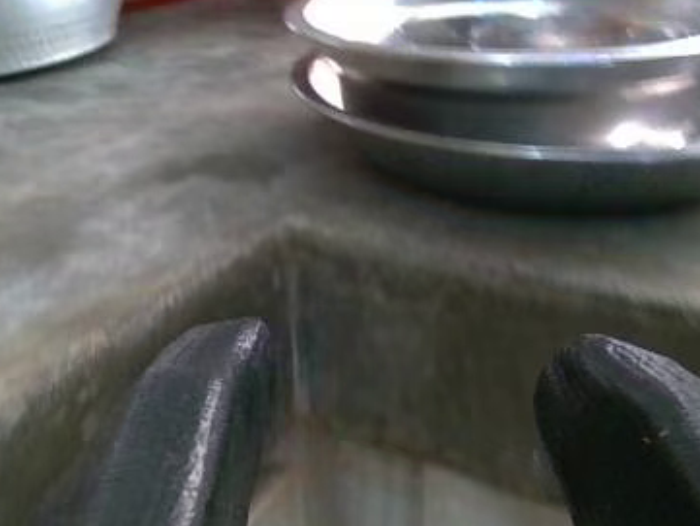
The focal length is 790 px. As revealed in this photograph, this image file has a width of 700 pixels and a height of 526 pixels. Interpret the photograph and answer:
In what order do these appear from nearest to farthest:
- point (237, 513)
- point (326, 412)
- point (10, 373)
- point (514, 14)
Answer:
point (237, 513)
point (10, 373)
point (326, 412)
point (514, 14)

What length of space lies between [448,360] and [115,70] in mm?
282

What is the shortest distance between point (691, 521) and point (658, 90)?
17.6 centimetres

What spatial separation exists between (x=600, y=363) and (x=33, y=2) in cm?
38.1

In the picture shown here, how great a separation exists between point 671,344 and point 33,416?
0.482 ft

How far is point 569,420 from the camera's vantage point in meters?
0.091

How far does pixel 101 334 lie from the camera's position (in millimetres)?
182

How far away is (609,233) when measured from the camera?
0.222 m

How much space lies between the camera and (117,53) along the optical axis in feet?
1.515

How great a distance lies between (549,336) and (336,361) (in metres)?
0.071

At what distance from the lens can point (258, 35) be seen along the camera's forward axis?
0.498 m

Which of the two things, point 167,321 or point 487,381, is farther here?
point 487,381

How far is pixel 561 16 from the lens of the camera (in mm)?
315

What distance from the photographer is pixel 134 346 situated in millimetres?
186

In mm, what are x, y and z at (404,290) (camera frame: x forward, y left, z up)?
(221, -15, -8)

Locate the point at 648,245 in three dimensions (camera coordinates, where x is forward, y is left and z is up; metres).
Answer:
(0.215, -0.082, 0.005)

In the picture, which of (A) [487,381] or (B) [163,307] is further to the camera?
(A) [487,381]

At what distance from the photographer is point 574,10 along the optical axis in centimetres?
31.4

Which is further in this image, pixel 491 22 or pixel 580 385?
pixel 491 22

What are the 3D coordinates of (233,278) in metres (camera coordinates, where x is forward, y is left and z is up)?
(0.216, 0.032, -0.004)

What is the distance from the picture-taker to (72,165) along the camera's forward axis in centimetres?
29.0

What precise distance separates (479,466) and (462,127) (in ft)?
0.338

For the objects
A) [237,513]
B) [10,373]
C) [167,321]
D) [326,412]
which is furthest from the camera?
[326,412]
